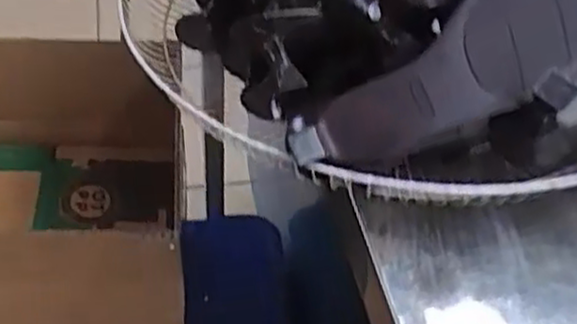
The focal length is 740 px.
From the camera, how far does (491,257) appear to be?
0.496m

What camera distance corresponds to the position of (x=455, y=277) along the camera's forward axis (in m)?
0.485

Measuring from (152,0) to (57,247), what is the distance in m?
0.231

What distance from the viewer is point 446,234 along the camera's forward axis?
1.661 feet

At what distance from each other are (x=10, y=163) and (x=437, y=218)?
23.28 inches

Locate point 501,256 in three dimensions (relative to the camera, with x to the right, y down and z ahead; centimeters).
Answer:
(13.4, 6.0, 49.5)

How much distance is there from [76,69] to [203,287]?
1.472 feet

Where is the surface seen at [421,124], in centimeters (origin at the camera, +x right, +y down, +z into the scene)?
(7.8, -2.3, 45.3)

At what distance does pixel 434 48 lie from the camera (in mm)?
437

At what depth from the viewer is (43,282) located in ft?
2.159

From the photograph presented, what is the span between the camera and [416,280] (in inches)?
19.20

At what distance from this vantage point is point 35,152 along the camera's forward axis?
3.045ft

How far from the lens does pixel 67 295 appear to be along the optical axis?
26.47 inches

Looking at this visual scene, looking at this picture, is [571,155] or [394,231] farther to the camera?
[394,231]

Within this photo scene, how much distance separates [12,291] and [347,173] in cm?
39.2

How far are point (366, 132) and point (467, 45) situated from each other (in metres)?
0.078

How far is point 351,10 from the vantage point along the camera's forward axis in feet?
1.503

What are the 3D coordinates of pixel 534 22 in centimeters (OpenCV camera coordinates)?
(14.1, -8.2, 44.4)

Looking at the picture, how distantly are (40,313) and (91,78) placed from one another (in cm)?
29.3
